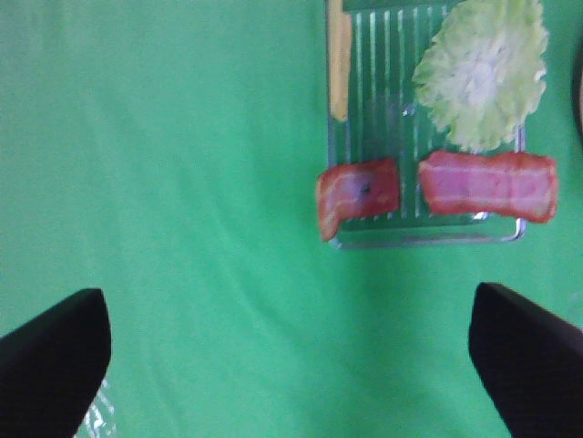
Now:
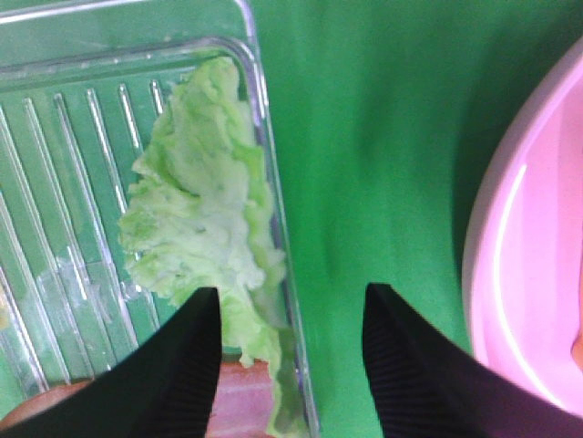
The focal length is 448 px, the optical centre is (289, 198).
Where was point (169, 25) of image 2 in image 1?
out of view
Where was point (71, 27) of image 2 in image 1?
out of view
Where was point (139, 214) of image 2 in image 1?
[426, 65]
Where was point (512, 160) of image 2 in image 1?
out of view
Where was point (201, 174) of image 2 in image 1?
[457, 47]
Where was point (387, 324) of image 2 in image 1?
on the gripper
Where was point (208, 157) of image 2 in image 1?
[462, 38]
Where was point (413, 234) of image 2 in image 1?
[559, 85]
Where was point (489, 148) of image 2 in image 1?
out of view
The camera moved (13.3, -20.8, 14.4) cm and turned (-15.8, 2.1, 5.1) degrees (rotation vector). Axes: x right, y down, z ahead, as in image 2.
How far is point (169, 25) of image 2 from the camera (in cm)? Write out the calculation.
In image 1: out of view, so can't triangulate
Estimated depth ≈ 14.5 cm
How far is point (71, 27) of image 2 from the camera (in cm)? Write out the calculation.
In image 1: out of view, so can't triangulate
Estimated depth ≈ 14.5 cm
